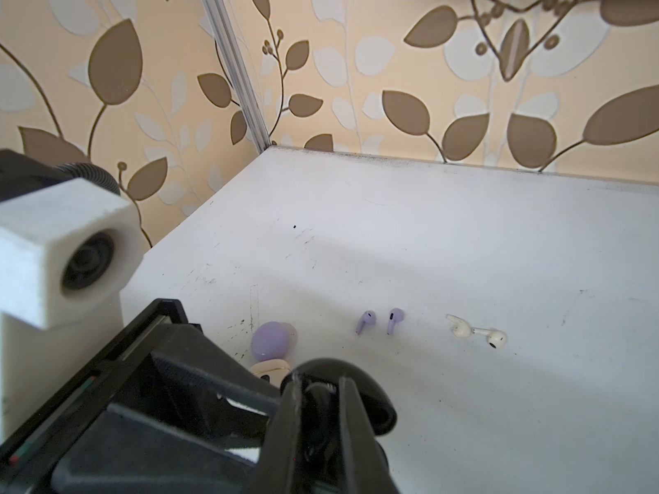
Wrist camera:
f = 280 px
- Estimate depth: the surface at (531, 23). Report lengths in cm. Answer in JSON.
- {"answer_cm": 39.8}
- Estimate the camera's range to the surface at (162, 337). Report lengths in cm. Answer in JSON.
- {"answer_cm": 12.7}
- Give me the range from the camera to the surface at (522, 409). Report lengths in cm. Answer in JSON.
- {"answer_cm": 27.2}
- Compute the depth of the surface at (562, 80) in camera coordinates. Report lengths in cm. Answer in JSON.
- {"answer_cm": 42.1}
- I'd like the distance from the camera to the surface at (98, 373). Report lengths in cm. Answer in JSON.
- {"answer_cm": 11.3}
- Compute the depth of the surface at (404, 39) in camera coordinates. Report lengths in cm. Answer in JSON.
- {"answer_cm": 48.4}
